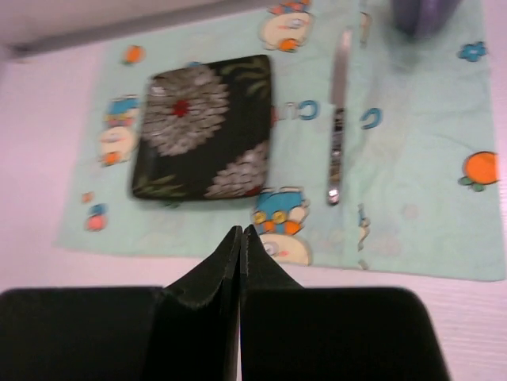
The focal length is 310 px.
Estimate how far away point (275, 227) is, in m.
0.35
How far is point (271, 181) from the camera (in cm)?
37.2
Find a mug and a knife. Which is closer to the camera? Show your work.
Mug: at (420, 17), depth ≈ 32.6 cm
Knife: at (338, 85), depth ≈ 37.7 cm
Compare the depths: 32.6 < 37.7
Closer to the camera: mug
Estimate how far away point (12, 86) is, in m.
0.61
